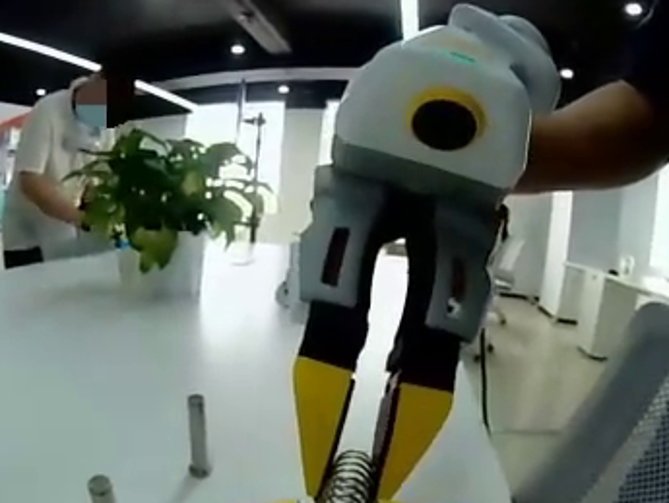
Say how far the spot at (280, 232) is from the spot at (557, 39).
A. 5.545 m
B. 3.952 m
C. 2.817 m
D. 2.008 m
B. 3.952 m
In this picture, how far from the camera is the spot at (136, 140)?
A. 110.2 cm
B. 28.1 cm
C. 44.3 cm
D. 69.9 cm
D. 69.9 cm
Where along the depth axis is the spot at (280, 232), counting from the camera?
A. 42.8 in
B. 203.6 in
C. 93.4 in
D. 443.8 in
B. 203.6 in
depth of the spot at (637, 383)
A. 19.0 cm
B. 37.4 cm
A. 19.0 cm
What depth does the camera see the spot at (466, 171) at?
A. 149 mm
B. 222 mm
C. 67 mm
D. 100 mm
A. 149 mm
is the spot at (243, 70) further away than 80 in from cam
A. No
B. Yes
B. Yes
